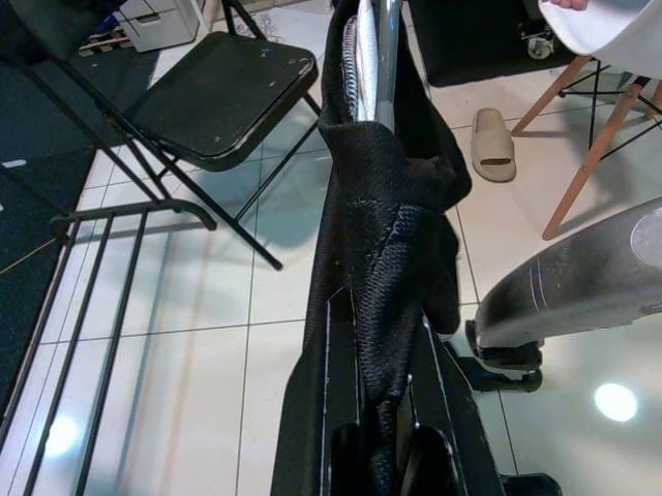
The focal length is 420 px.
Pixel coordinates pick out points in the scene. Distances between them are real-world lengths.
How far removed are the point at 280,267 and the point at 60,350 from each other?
1.974 feet

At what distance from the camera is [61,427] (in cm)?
95.4

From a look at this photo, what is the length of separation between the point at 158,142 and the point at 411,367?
2.979 ft

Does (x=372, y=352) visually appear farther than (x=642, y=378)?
No

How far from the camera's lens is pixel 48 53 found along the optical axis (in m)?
0.759

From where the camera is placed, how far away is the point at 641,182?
3.353 feet

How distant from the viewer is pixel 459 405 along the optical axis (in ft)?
0.220

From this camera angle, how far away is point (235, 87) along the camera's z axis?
2.997 ft

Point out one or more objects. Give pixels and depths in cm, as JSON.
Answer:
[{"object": "black folding chair", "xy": [222, 87], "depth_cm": 91.9}, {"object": "beige slipper", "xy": [493, 145], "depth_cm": 111.9}]

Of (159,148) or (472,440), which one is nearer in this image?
(472,440)

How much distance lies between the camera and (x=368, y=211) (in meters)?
0.080

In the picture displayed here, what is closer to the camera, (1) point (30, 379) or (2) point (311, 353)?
(2) point (311, 353)

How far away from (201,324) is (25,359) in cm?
49.6

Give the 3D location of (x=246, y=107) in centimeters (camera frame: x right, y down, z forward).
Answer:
(-17.9, -28.6, 86.8)

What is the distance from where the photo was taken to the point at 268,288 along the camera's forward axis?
1.024 m

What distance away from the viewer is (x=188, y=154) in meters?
0.839

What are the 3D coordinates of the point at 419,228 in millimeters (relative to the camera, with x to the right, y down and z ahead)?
(17, -3, 80)

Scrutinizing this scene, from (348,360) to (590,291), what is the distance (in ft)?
1.200
